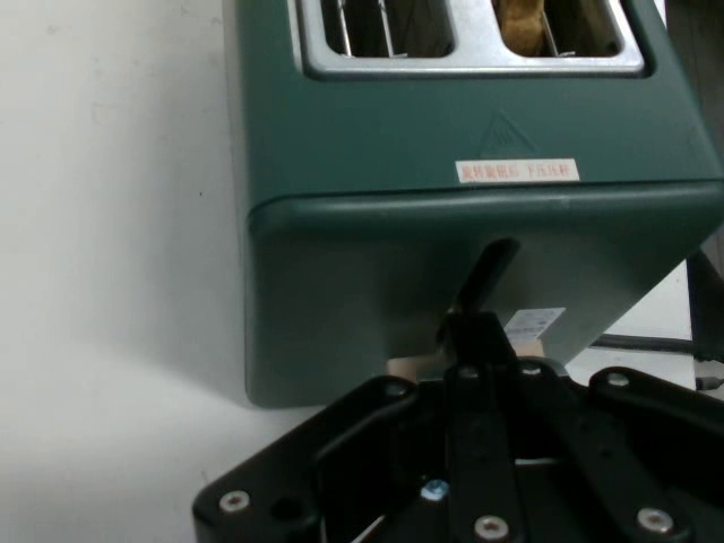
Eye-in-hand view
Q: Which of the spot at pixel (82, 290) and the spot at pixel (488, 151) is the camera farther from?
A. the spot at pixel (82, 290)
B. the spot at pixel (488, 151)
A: A. the spot at pixel (82, 290)
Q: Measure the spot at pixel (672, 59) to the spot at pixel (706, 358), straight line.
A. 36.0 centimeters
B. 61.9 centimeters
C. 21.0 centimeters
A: C. 21.0 centimeters
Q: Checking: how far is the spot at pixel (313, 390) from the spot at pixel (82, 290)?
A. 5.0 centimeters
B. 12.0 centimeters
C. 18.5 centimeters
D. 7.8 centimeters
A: B. 12.0 centimeters
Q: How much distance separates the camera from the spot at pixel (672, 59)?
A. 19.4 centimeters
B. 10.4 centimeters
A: A. 19.4 centimeters
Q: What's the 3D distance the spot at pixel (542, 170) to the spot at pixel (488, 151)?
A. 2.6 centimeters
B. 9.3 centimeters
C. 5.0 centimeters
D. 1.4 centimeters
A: D. 1.4 centimeters
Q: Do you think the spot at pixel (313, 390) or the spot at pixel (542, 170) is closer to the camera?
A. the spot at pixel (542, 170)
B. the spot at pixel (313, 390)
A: A. the spot at pixel (542, 170)
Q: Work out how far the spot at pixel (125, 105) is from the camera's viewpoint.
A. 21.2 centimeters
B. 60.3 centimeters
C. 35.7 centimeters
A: C. 35.7 centimeters
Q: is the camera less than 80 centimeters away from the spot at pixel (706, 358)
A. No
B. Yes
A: B. Yes
